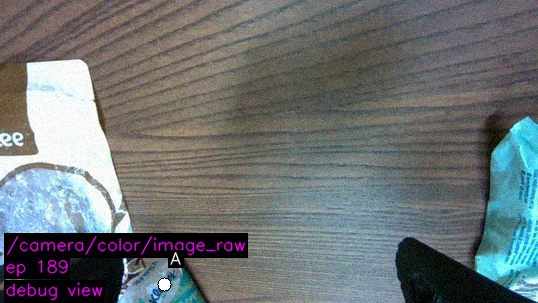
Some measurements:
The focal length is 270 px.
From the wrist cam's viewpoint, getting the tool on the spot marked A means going down.
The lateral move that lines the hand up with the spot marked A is 8.4 centimeters left.
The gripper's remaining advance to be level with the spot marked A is 8.4 centimeters.
